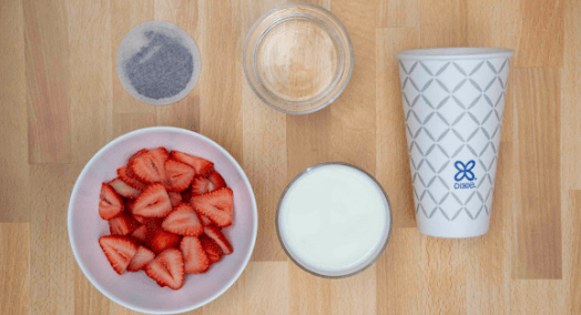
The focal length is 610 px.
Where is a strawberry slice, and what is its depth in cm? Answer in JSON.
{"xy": [194, 162], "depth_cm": 45.0}
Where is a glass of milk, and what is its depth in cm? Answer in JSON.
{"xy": [334, 220], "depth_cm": 44.6}
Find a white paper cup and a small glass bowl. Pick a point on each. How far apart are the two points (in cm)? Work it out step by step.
White paper cup: pixel (454, 134), depth ≈ 42.1 cm
Small glass bowl: pixel (297, 58), depth ≈ 48.0 cm
Gap in the image plane ≈ 12.3 cm
Depth gap = 48.0 - 42.1 = 5.9 cm
Total distance = √(gap in the image plane² + depth gap²) = √(12.3² + 5.9²) = 13.6 cm
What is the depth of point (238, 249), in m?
0.454
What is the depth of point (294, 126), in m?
0.473
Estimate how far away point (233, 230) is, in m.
0.459
